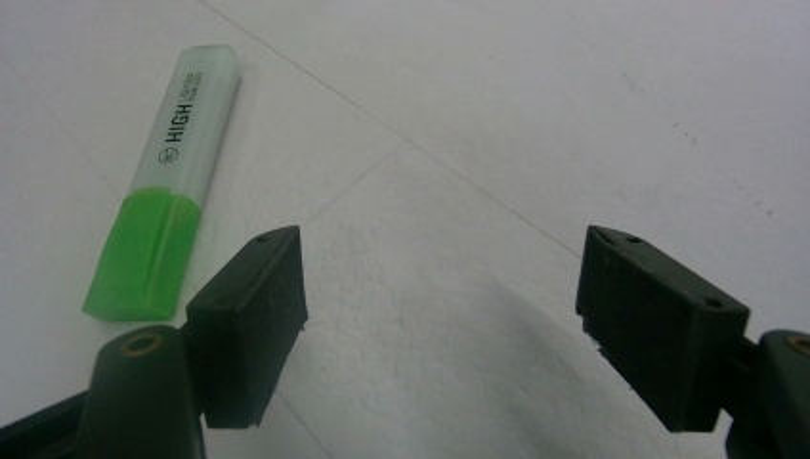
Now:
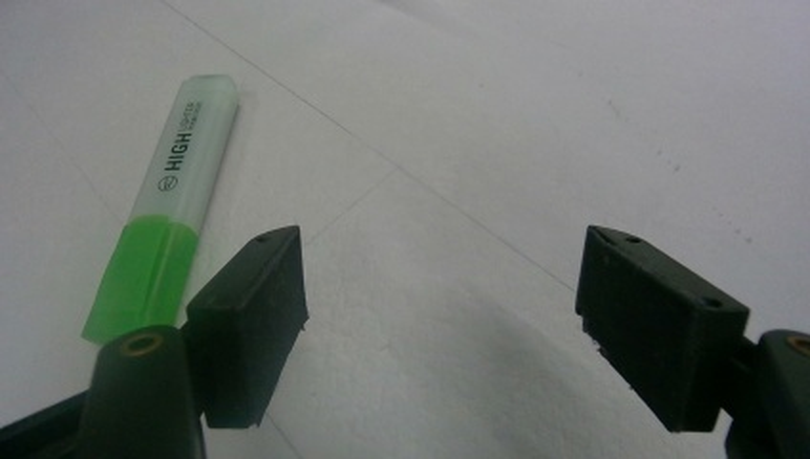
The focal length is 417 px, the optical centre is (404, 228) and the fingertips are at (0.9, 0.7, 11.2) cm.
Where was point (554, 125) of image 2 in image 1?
[567, 97]
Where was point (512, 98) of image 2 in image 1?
[524, 70]
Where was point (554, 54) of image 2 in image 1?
[567, 26]
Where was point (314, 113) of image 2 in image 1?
[318, 85]
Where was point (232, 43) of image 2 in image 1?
[231, 13]
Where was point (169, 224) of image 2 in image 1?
[170, 197]
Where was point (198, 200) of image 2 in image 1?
[200, 172]
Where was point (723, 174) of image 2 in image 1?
[742, 147]
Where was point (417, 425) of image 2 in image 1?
[430, 400]
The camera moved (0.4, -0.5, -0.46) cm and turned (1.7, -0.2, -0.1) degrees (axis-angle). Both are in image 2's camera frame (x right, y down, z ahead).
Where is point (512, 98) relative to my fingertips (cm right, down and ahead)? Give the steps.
Match in image 1: (524, 70)
Lens distortion: small
With the camera's turn undone = (524, 70) rotated by (-1.7, 0.2, 0.1) degrees = (525, 84)
Parallax in y = 84 - 98 = -14 px
Pixels from centre = 84 - 228 = -144 px
Depth = (focal length * move down - pixels from centre * move ahead) / parallax = (417 * (-0.5) - (-144) * (-0.46)) / (-14) = (-208.5 - 66.24) / (-14) = -274.74 / (-14) = 19.6 cm
Right of the camera = (x - centre x) * depth / focal length = (512 - 404) * 19.6 / 417 = 5.1 cm
Down from the camera = (y - centre y) * depth / focal length = (98 - 228) * 19.6 / 417 = -6.1 cm
From the fingertips = (right, down, depth) - fingertips = (5.1, -6.1, 19.6) - (0.9, 0.7, 11.2) = (4.2, -6.8, 8.4) cm
Would closing now pinch that exact spot? no
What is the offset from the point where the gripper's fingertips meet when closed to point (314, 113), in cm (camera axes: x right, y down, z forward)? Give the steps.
Match in image 1: (318, 85)
Lens distortion: small
With the camera's turn undone = (318, 85) rotated by (-1.7, 0.2, 0.1) degrees = (321, 99)
Parallax in y = 99 - 113 = -14 px
Pixels from centre = 99 - 228 = -129 px
Depth = (focal length * move down - pixels from centre * move ahead) / parallax = (417 * (-0.5) - (-129) * (-0.46)) / (-14) = (-208.5 - 59.34) / (-14) = -267.84 / (-14) = 19.1 cm
Right of the camera = (x - centre x) * depth / focal length = (314 - 404) * 19.1 / 417 = -4.1 cm
Down from the camera = (y - centre y) * depth / focal length = (113 - 228) * 19.1 / 417 = -5.3 cm
From the fingertips = (right, down, depth) - fingertips = (-4.1, -5.3, 19.1) - (0.9, 0.7, 11.2) = (-5.0, -6.0, 7.9) cm
Would closing now pinch that exact spot? no
